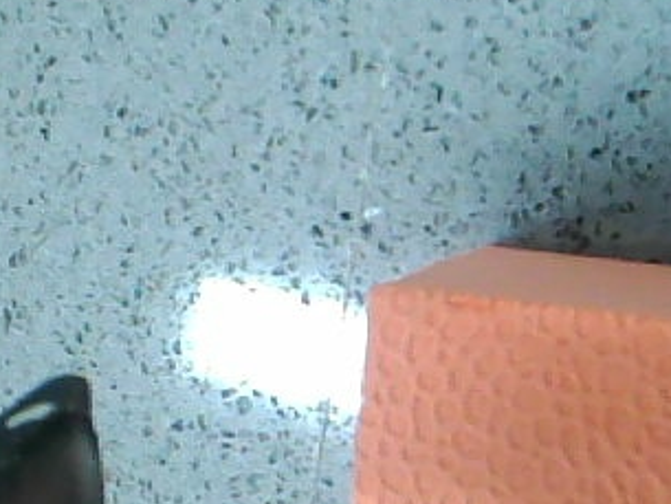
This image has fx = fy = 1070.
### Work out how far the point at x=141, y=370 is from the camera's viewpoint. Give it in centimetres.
21.5 centimetres.

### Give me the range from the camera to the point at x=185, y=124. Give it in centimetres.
20.7 centimetres.

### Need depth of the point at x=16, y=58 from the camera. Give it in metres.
0.221 metres.

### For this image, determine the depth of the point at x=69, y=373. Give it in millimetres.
222 millimetres.

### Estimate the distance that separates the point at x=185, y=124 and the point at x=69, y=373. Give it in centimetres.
5.4 centimetres.

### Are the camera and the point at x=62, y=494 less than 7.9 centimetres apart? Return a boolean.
False

